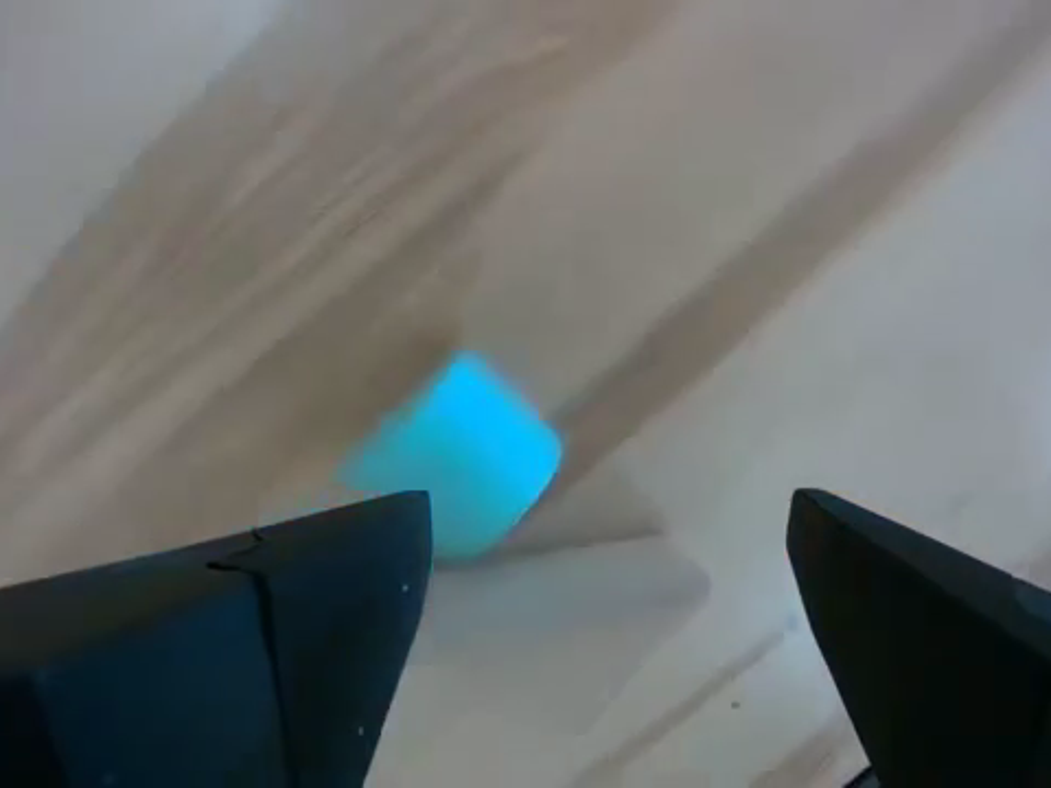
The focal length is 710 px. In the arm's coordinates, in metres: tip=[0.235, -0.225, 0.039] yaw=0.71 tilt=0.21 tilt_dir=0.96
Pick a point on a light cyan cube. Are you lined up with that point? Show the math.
Light cyan cube: at (463, 456)
Spot straight below the gripper: (553, 432)
Gap right in the image ≈ -0.019 m
Gap up in the image ≈ -0.001 m
Image right, in the arm's axes = (cos(yaw), sin(yaw)) = (cos(0.71), sin(0.71)) = (0.758, 0.652)
Image up, in the arm's axes = (-sin(yaw), cos(yaw)) = (-0.652, 0.758)
Move = gap right · image right + gap up · image up = -0.019 · (0.758, 0.652) + (-0.001) · (-0.652, 0.758) = (-0.014, -0.013) m
Goal = tip + move = (0.235, -0.225) + (-0.014, -0.013) = (0.221, -0.238) m
Length of the move = √((-0.014)² + (-0.013)²) = 0.019 m
Lined up (within 0.02 m)? 0.019 < 0.02, so yes
